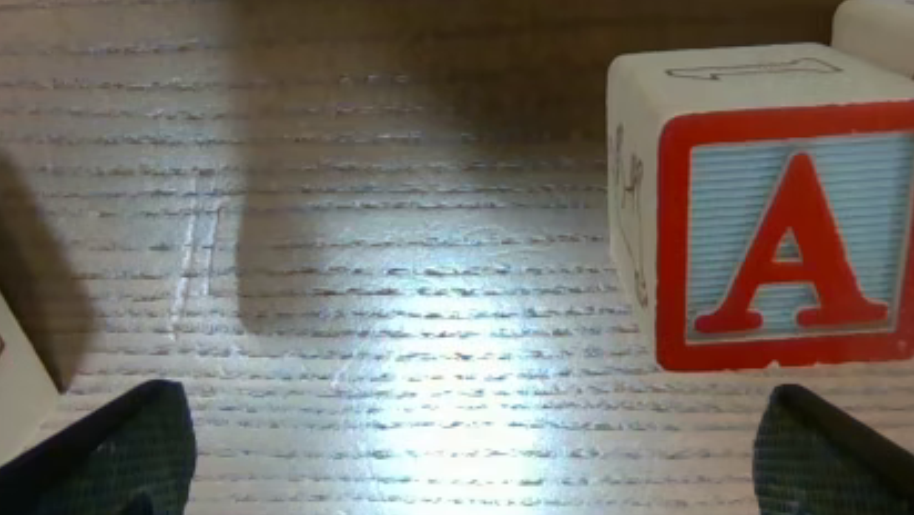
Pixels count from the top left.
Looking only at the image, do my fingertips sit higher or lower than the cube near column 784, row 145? Lower.
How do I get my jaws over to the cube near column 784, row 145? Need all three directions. 3.2 cm right / 4.3 cm up / 0.8 cm back.
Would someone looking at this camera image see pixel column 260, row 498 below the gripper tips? Yes.
